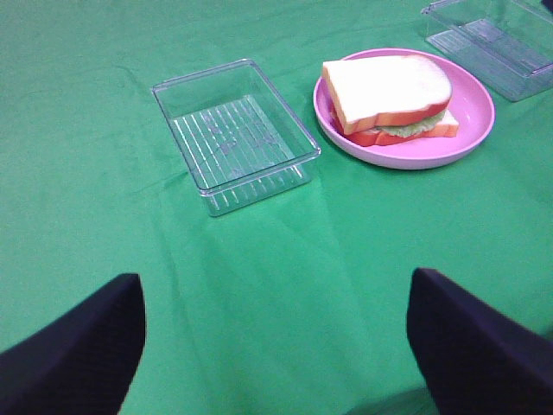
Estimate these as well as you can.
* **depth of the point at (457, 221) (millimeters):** 435
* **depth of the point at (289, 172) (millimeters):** 460
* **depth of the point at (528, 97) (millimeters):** 558
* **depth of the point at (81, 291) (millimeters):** 393
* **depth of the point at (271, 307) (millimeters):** 379
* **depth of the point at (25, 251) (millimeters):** 423
